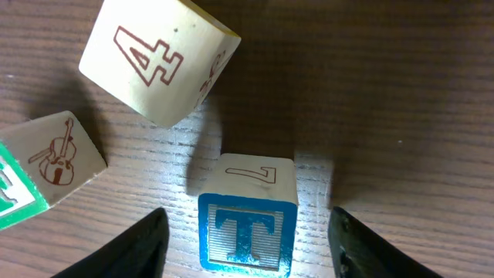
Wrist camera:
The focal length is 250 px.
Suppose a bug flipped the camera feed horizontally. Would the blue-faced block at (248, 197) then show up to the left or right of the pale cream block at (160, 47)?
left

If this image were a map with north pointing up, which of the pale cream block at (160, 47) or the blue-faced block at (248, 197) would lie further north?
the pale cream block

